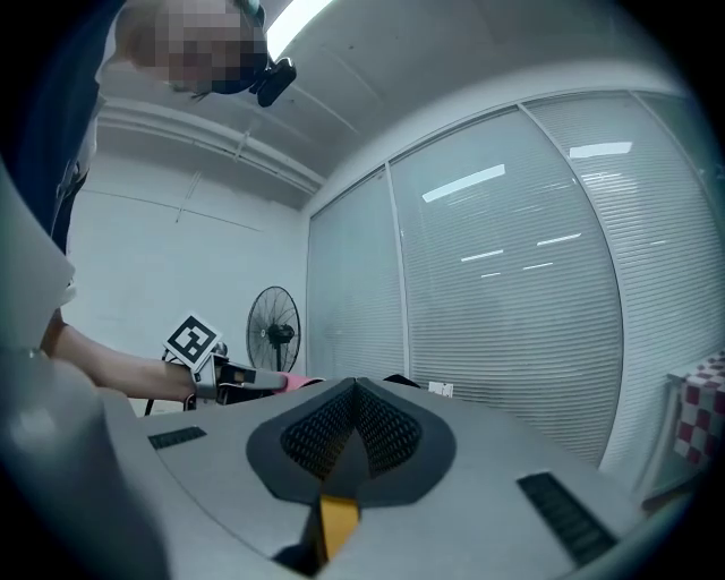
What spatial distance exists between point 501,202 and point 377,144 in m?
1.203

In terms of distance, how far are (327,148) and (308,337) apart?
2.242 meters

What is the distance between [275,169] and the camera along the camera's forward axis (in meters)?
1.391

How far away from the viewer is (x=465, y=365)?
2.284 feet

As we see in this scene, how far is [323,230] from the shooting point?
161.6cm

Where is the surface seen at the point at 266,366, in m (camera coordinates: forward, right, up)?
(1.201, -0.737, -0.549)

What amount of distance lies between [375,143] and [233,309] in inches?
77.02

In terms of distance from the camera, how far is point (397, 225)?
104.4 centimetres

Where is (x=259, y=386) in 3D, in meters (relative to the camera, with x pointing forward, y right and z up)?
(0.218, -0.150, -0.135)

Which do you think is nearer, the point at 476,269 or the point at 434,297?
the point at 476,269

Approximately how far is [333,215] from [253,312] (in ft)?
3.649

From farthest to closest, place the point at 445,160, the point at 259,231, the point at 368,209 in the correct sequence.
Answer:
the point at 259,231 > the point at 368,209 > the point at 445,160

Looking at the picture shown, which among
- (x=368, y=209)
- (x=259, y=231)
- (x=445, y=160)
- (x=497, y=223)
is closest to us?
(x=497, y=223)

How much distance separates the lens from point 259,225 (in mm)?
1563

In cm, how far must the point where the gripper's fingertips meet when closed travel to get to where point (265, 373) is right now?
19.9

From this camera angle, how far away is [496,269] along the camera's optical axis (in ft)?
2.148

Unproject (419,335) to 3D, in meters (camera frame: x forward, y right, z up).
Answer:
(0.871, 0.314, -0.208)

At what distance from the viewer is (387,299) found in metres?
1.034

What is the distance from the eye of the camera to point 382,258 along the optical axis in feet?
3.611

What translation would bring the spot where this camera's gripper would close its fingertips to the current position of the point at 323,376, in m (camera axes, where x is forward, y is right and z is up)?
(1.251, -0.306, -0.622)

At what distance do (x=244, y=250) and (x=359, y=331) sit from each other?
132.0 centimetres

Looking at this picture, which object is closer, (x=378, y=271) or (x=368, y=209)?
(x=378, y=271)

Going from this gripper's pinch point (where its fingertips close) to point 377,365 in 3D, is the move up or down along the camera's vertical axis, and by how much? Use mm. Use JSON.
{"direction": "down", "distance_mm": 373}

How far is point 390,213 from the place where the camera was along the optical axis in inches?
43.22

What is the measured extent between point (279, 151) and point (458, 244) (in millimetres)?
1762

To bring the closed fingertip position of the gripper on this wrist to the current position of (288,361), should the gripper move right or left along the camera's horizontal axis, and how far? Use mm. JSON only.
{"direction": "left", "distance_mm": 573}
